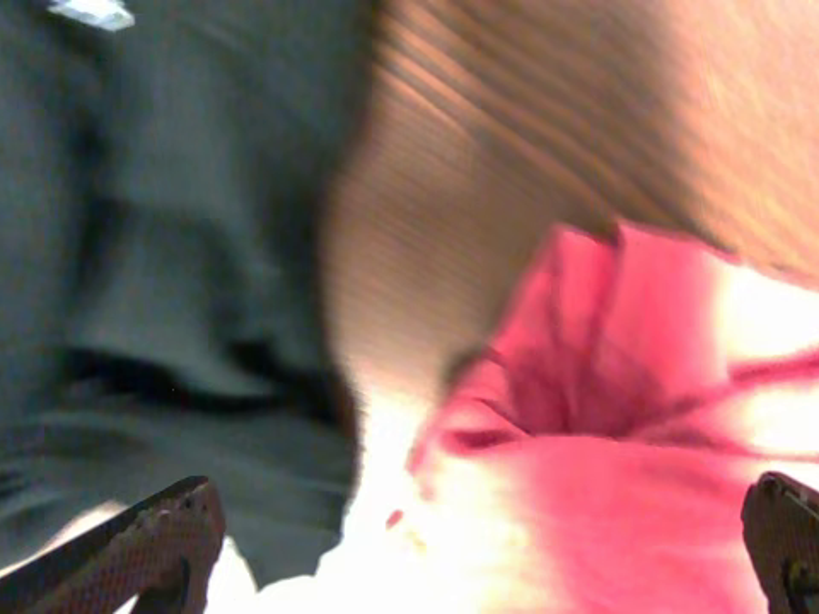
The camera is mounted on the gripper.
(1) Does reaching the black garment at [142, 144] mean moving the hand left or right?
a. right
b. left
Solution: b.
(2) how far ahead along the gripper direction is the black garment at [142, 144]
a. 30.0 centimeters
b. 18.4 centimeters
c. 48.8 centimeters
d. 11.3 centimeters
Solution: d.
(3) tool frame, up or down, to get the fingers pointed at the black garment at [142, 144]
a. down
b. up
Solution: b.
